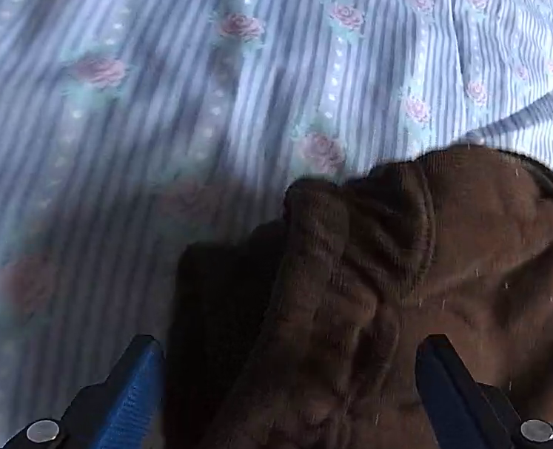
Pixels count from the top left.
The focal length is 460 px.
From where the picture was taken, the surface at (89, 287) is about 6 inches away.
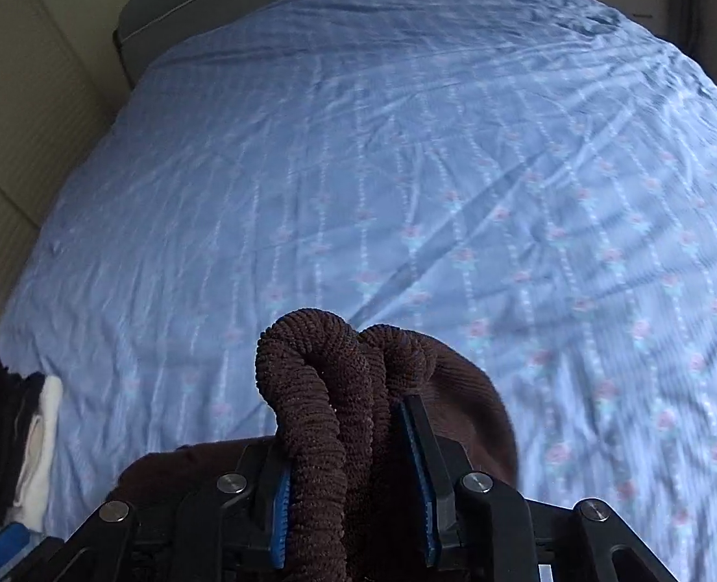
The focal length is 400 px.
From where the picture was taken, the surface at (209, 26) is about 47 inches away.
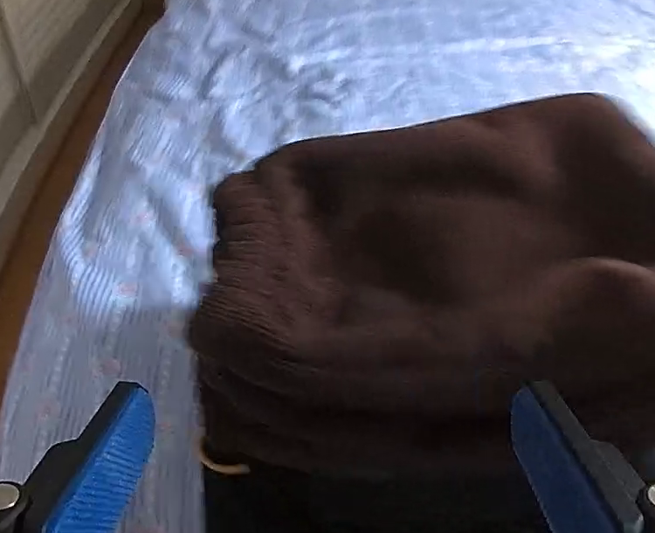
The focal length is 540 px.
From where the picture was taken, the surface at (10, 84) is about 46 inches away.
